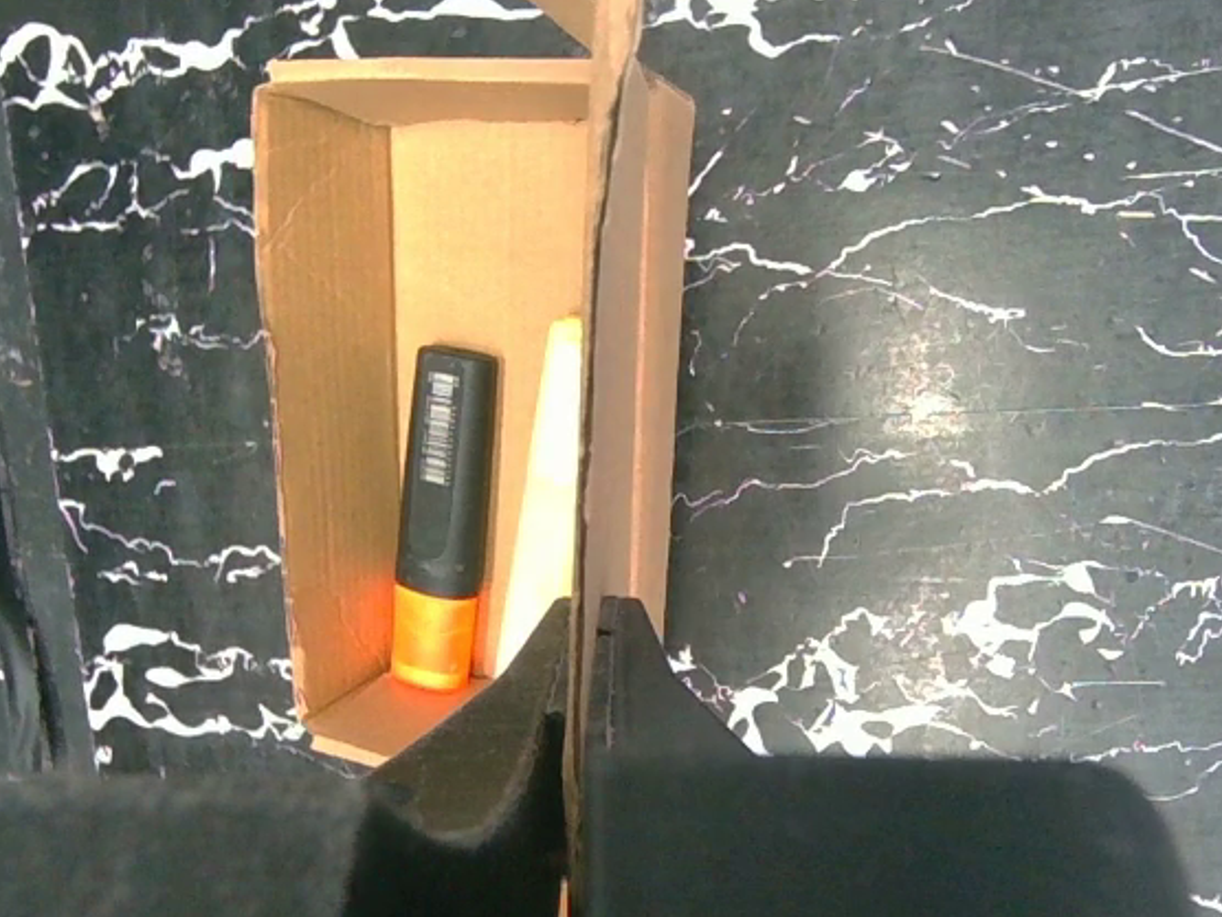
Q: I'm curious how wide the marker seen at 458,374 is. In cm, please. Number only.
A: 2.5
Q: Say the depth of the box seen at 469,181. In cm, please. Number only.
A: 26.3
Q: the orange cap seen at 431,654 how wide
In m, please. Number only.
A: 0.024
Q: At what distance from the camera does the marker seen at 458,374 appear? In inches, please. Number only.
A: 10.5
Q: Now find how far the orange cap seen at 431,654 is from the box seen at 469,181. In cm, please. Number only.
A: 13.7
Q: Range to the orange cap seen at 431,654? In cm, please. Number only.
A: 28.5
